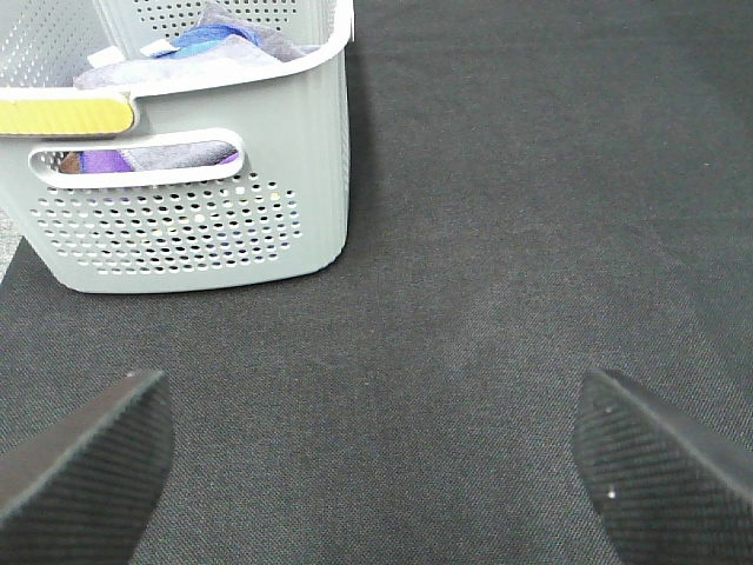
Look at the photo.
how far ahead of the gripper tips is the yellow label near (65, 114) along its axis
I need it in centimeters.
about 19.9 centimeters

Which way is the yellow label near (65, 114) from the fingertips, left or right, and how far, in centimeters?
left 15.1 centimeters

